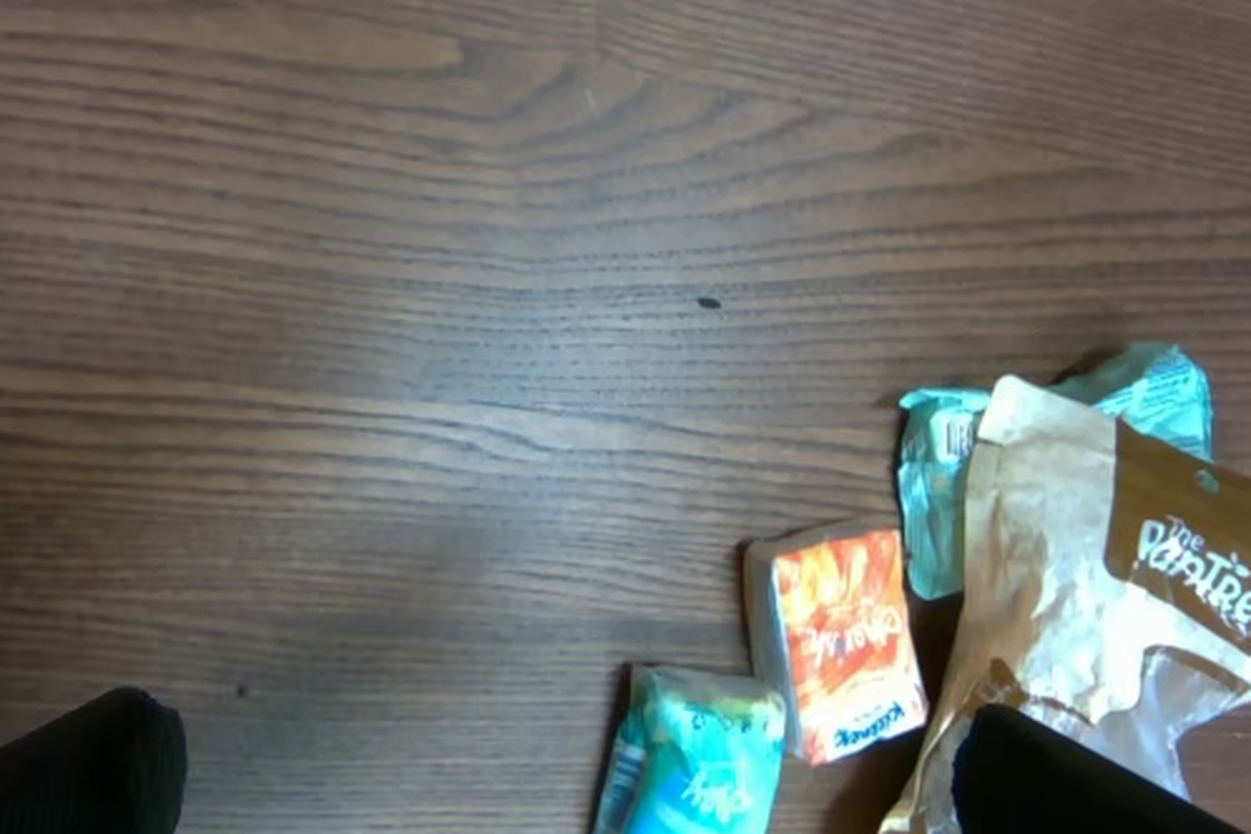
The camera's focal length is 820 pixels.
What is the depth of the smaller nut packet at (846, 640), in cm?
28.5
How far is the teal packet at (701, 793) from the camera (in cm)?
26.7
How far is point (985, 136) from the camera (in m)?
0.321
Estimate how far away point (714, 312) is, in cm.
29.4
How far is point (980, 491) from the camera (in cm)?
28.4
